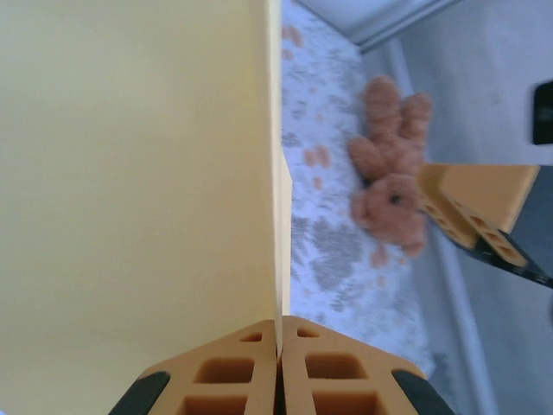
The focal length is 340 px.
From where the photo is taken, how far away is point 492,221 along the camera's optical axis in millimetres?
165

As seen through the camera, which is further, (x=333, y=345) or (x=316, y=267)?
(x=316, y=267)

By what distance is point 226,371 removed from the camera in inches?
2.87

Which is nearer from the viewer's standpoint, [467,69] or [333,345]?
[333,345]

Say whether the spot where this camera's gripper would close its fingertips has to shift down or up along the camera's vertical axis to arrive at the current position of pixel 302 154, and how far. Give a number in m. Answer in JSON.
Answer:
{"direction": "up", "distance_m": 0.111}

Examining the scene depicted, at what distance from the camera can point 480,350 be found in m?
0.693

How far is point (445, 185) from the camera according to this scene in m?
0.182

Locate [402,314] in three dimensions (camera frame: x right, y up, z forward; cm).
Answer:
(23.9, -19.6, 62.4)

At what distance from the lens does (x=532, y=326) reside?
63.8cm

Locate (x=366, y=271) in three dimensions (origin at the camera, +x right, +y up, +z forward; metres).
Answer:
(0.154, -0.104, 0.556)

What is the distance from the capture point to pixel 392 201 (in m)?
0.545

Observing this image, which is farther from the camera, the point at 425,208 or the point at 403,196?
the point at 403,196

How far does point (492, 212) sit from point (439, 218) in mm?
56

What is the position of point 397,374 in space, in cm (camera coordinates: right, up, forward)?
(2.3, -3.0, 6.1)

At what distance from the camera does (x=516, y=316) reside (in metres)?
0.652

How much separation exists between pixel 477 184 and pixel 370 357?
0.462 feet

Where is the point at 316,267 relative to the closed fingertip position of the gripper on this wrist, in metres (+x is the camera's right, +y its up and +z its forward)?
(0.056, -0.044, 0.357)

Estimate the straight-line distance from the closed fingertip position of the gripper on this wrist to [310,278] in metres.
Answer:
0.349

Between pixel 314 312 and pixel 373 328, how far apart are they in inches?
6.39

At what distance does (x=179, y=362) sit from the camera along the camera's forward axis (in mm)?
67

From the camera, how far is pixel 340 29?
70.7cm

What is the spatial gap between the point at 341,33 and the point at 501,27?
0.303 m

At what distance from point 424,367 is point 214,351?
2.337ft

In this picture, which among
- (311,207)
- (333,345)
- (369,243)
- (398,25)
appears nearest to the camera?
(333,345)

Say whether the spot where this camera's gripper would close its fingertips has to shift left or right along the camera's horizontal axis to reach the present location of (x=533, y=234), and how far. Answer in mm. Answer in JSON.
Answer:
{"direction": "right", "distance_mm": 125}

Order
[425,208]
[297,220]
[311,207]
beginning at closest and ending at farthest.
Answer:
1. [425,208]
2. [297,220]
3. [311,207]

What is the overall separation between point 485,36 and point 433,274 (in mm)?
492
